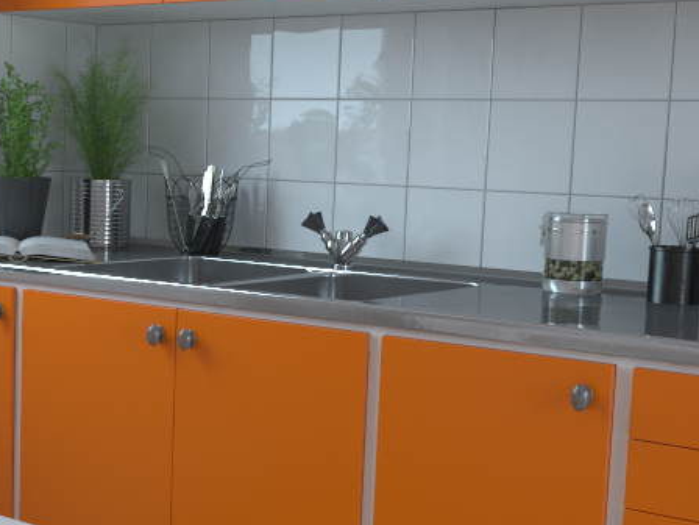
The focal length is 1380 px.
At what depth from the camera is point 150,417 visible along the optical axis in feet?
8.49

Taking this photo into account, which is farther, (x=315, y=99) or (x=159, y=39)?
(x=159, y=39)

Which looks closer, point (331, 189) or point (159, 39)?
point (331, 189)

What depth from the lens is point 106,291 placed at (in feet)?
8.64

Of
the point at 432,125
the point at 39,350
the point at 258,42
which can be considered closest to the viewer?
the point at 39,350

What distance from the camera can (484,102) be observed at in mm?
2932

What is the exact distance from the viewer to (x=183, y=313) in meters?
2.53

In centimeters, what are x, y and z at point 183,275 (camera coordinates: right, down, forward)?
(-38, 3, 313)

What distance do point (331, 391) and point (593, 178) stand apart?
2.55 feet

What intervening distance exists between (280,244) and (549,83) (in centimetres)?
74

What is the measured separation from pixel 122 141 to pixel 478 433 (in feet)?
4.65

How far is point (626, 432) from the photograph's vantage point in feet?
6.87

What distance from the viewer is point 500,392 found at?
2.19 m

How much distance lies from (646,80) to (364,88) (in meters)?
0.63

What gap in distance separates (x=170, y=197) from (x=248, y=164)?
0.72ft

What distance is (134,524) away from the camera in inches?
103

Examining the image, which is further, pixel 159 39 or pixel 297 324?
pixel 159 39

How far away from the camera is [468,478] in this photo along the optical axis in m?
2.23

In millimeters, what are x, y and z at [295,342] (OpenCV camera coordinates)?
(-94, 139, 2396)

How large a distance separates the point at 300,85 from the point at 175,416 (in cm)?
95

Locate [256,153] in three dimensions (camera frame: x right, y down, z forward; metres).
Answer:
(-0.22, -0.25, 3.25)

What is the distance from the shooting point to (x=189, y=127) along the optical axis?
3.36m

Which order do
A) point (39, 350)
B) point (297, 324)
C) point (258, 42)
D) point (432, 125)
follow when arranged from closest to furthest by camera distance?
point (297, 324) < point (39, 350) < point (432, 125) < point (258, 42)
